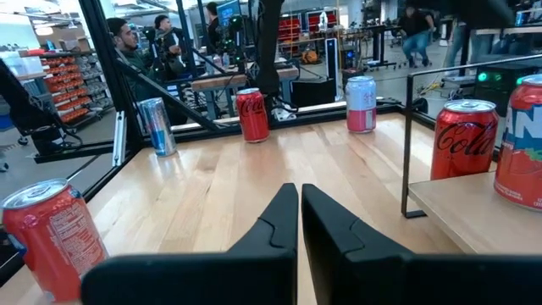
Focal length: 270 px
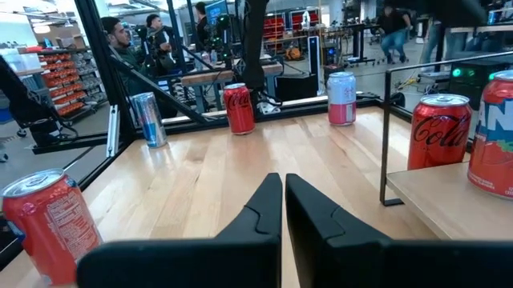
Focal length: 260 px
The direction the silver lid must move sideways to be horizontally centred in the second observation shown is left.
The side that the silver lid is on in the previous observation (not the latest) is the right.
